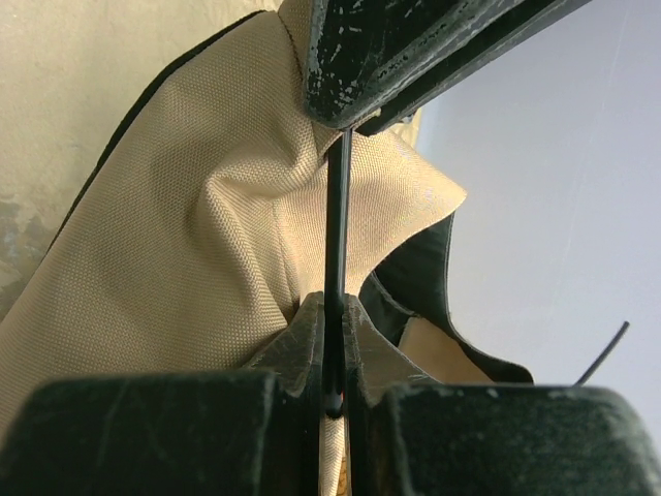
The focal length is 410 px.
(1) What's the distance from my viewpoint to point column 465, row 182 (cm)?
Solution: approx. 61.9 centimeters
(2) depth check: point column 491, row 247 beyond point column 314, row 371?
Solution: yes
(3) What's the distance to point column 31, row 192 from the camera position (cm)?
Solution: approx. 26.5 centimeters
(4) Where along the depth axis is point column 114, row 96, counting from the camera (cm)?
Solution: approx. 29.0 centimeters
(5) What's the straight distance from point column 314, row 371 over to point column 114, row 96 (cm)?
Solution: approx. 29.5 centimeters
